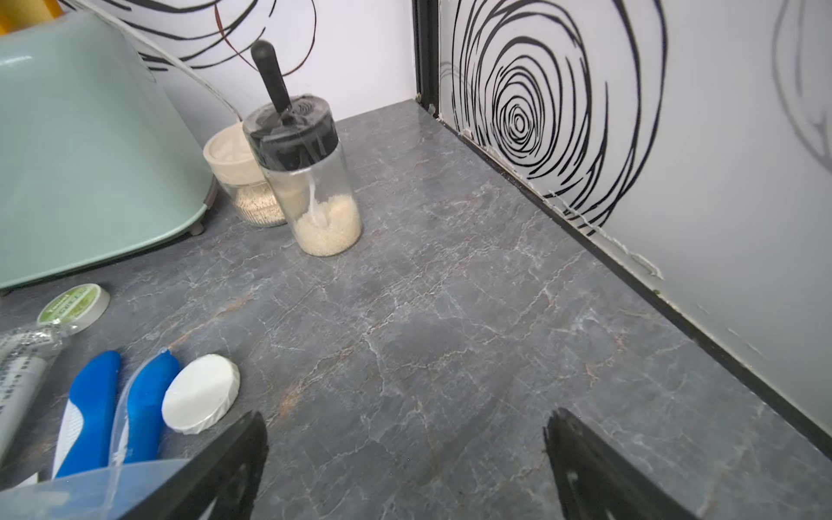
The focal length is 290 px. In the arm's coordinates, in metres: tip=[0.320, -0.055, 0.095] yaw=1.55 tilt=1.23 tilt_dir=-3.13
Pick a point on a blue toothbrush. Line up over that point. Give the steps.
Blue toothbrush: at (82, 450)
Spot straight below the gripper: (426, 478)
Gap right in the picture ≈ -0.213 m
Gap up in the picture ≈ 0.015 m
Picture right, in the arm's axes = (cos(yaw), sin(yaw)) = (cos(1.55), sin(1.55)) = (0.021, 1.000)
Picture up, in the arm's axes = (-sin(yaw), cos(yaw)) = (-1.000, 0.021)
Move = gap right × picture right + gap up × picture up = -0.213 × (0.021, 1.000) + 0.015 × (-1.000, 0.021) = (-0.019, -0.213) m
Target = tip + move = (0.320, -0.055) + (-0.019, -0.213) = (0.301, -0.268) m
Length of the move = √((-0.019)² + (-0.213)²) = 0.214 m
Lined up already (within 0.02 m)? 0.214 ≥ 0.02, so no
